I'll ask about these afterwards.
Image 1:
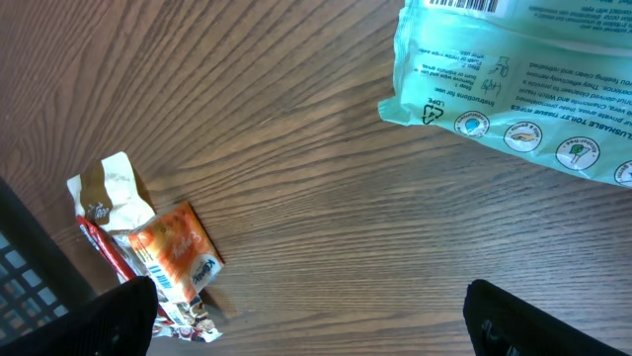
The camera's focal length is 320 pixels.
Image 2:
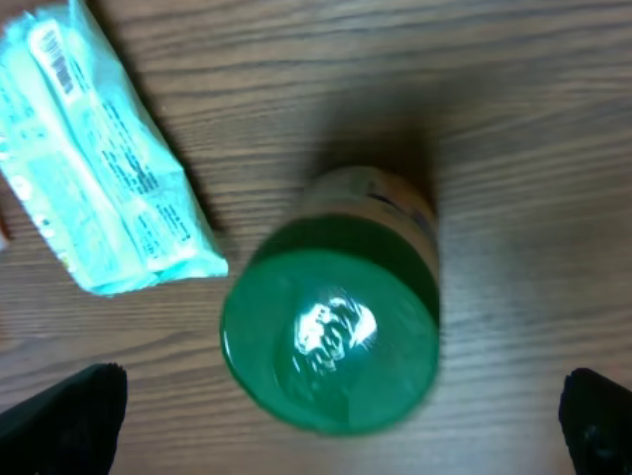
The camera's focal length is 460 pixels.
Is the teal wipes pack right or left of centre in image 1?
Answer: Right
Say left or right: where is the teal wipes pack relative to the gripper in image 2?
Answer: Left
